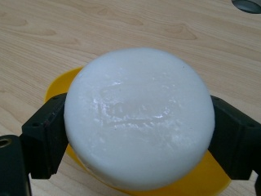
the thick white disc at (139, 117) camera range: 3 inches.
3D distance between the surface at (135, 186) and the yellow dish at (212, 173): 2 inches.
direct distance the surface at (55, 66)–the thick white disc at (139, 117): 6 inches.
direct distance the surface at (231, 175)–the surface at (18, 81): 8 inches.
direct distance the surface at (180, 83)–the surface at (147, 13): 7 inches.
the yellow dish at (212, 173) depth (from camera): 4 inches.
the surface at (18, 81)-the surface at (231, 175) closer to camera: The surface at (231, 175).
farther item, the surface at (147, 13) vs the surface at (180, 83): The surface at (147, 13).
